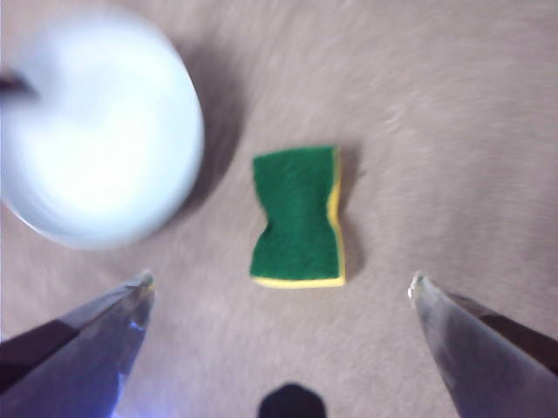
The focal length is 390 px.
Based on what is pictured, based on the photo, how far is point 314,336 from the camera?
28.9 cm

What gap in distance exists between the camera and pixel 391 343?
270 millimetres

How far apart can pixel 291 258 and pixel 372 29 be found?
21.4 cm

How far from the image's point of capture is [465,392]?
0.100 meters

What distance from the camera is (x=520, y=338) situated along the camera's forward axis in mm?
90

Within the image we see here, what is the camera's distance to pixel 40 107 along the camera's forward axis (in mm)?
382

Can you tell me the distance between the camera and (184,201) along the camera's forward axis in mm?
359

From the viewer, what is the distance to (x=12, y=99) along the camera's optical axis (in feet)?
1.208

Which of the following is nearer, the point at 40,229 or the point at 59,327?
the point at 59,327

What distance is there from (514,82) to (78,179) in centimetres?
38.5

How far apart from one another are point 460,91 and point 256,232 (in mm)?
192

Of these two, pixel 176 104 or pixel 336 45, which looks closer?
pixel 336 45

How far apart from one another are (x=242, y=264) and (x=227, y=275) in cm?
1.6

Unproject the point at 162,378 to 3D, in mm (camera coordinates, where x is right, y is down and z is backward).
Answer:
(-100, 139, -321)

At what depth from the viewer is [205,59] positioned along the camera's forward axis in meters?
0.398

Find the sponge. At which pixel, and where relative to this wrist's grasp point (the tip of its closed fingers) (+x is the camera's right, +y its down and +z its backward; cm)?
[298, 217], offset (0.9, -1.9, -14.8)

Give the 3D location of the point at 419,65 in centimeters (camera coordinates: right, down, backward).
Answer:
(10.7, -11.4, -31.7)

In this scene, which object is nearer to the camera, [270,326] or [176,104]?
[270,326]
